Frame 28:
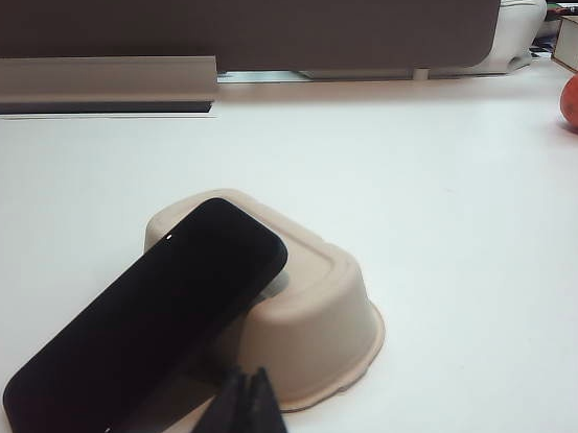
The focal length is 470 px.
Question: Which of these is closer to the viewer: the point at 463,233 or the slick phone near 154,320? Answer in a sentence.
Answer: In the depth comparison of the point at 463,233 and the slick phone near 154,320, the closer one is the slick phone near 154,320.

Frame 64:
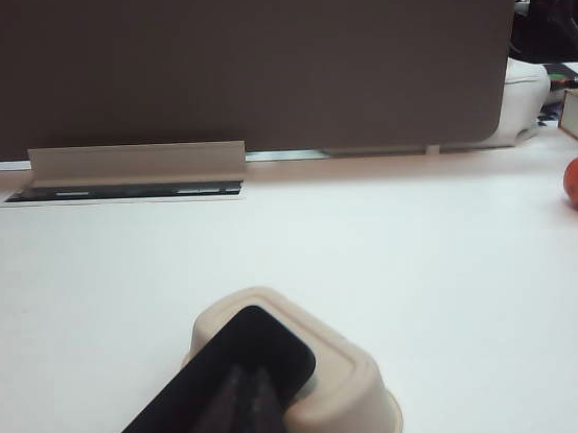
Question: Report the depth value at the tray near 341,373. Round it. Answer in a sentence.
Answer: In this image, the depth of the tray near 341,373 is roughly 0.33 meters.

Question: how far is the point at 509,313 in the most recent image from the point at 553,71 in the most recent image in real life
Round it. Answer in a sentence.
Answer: The distance from the point at 553,71 in the most recent image to the point at 509,313 in the most recent image is 0.88 meters.

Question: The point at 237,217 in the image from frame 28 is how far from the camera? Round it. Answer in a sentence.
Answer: The distance from the camera to the point at 237,217 in the image from frame 28 is 0.28 meters.

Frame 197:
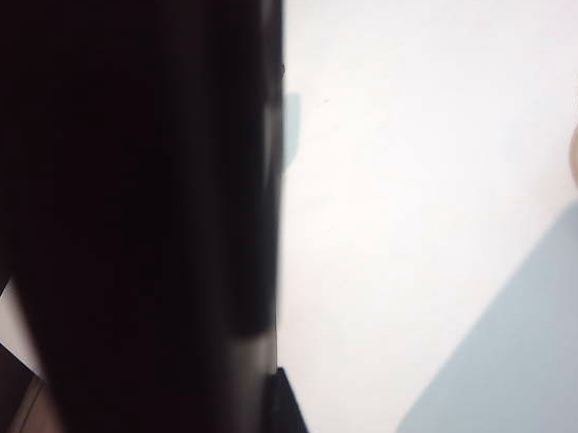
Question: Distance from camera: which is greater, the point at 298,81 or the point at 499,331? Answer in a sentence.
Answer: Between the point at 298,81 and the point at 499,331, the more distant from the lens is the point at 298,81.

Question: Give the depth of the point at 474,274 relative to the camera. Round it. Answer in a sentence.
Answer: The distance from the camera to the point at 474,274 is 0.22 meters.

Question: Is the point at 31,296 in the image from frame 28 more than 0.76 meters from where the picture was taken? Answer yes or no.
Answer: No

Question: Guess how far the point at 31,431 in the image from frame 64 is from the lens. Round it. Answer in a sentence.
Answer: Looking through the camera, the point at 31,431 in the image from frame 64 is about 0.37 meters away.

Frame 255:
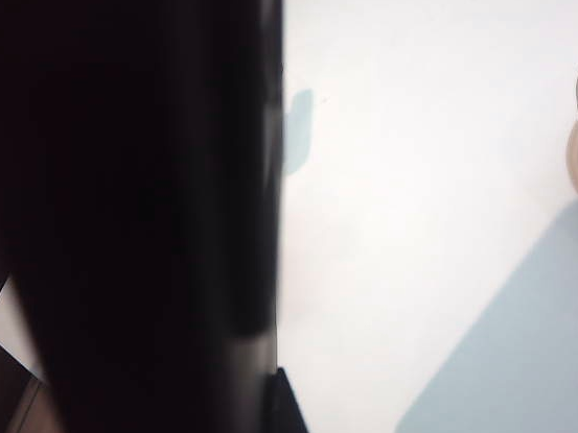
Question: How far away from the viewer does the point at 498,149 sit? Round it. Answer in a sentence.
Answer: Along the camera's viewing axis, the point at 498,149 is 0.24 meters out.

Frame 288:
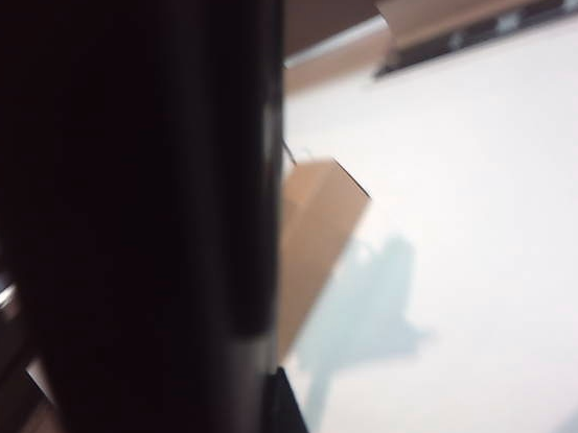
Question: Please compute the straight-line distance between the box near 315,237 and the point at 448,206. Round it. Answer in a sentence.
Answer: The point at 448,206 lies at a distance from the box near 315,237 of about 0.12 meters.

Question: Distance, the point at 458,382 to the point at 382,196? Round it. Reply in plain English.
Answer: Straight-line distance, the point at 458,382 to the point at 382,196: 0.21 meters.

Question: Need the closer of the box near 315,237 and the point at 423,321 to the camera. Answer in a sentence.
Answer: Looking at the box near 315,237 and the point at 423,321, what sits nearer the lens is the point at 423,321.

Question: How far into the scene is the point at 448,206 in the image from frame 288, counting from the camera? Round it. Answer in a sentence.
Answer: The range from the camera to the point at 448,206 in the image from frame 288 is 0.41 meters.

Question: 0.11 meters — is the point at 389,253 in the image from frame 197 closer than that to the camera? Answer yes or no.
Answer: No

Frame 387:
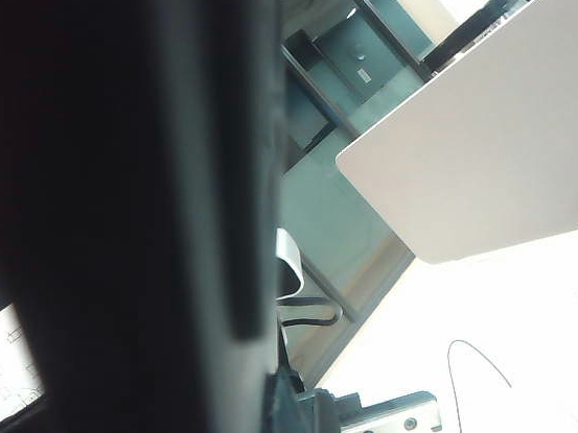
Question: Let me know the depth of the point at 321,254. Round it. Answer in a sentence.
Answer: The point at 321,254 appears at a camera distance of 3.66 meters.

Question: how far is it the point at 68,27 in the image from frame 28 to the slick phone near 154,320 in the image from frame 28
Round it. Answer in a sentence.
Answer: The slick phone near 154,320 in the image from frame 28 lies at a distance from the point at 68,27 in the image from frame 28 of about 0.63 meters.

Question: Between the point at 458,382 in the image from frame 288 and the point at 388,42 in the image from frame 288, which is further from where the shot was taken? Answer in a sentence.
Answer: Between the point at 388,42 in the image from frame 288 and the point at 458,382 in the image from frame 288, the one lying at greater depth is the point at 388,42 in the image from frame 288.

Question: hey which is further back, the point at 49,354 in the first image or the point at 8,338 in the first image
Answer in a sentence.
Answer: Checking the point at 49,354 in the first image against the point at 8,338 in the first image, the farther from the camera turns out to be the point at 8,338 in the first image.

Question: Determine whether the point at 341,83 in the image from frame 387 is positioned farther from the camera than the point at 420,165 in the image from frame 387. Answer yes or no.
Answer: Yes

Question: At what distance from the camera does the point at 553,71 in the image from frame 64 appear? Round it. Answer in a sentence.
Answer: Measured from the camera, the point at 553,71 in the image from frame 64 is 1.10 meters away.

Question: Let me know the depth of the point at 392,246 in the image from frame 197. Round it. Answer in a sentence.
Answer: In camera coordinates, the point at 392,246 in the image from frame 197 has a depth of 0.26 meters.

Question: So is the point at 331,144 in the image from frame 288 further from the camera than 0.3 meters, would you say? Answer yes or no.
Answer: Yes

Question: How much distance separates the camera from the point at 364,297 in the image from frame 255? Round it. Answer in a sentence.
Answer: In camera coordinates, the point at 364,297 in the image from frame 255 has a depth of 0.26 meters.

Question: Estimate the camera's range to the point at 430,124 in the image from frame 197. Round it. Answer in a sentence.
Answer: The depth of the point at 430,124 in the image from frame 197 is 0.29 meters.

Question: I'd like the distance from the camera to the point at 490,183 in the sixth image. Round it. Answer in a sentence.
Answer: The point at 490,183 in the sixth image appears at a camera distance of 0.78 meters.

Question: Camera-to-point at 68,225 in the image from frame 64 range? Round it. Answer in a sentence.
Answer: The camera's distance to the point at 68,225 in the image from frame 64 comes out to 0.66 meters.

